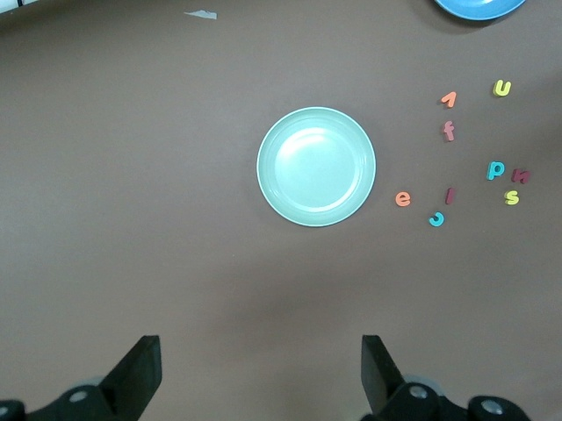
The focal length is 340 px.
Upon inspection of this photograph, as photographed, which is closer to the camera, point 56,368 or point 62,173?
point 62,173

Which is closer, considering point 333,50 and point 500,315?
point 333,50

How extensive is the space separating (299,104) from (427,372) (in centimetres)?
54.6

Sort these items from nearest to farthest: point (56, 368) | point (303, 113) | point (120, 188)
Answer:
point (303, 113), point (120, 188), point (56, 368)

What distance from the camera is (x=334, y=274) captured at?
613mm

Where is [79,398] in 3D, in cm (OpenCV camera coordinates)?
(-6.2, 5.6, 10.2)

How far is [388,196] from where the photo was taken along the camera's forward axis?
59.6 cm

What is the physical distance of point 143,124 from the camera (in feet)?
1.908

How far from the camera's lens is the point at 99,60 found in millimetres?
569

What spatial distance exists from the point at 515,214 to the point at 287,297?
1.416 feet

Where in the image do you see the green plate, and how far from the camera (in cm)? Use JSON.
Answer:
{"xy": [316, 167], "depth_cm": 58.4}

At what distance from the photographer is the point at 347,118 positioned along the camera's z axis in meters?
0.555

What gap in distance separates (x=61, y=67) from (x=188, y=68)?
0.216 metres

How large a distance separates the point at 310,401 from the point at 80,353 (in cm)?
44.4

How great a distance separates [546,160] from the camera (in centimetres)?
58.6

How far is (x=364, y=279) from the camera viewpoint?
61.4 centimetres

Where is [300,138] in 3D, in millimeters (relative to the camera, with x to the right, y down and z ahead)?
(29, -129, 576)

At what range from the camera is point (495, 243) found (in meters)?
0.605
